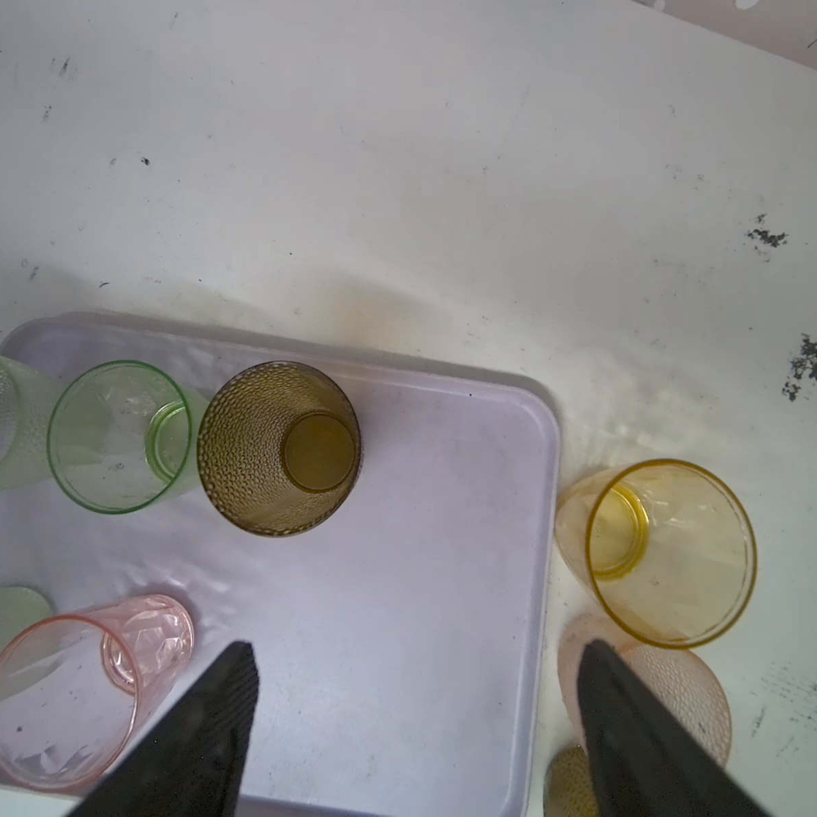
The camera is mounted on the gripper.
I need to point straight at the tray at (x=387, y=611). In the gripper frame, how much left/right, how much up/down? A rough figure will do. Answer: left: 2 centimeters, down: 16 centimeters
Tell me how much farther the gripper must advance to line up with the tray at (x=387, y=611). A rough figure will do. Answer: roughly 15 centimeters
